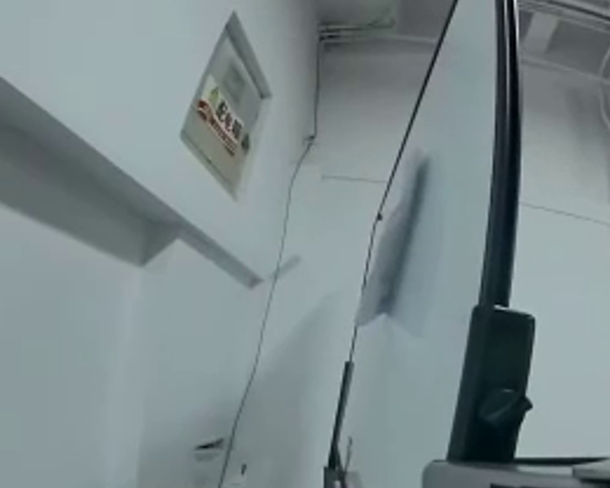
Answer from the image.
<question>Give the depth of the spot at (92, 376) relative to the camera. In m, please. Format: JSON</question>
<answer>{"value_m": 0.97}</answer>
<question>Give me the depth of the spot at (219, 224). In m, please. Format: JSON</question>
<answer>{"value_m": 1.36}</answer>
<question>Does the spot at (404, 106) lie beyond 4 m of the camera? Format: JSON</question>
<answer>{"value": false}</answer>
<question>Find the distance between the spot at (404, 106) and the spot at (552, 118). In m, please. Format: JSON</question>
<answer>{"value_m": 0.90}</answer>
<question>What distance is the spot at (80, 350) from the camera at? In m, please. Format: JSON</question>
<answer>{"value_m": 0.94}</answer>
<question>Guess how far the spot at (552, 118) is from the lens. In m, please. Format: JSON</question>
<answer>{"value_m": 1.93}</answer>
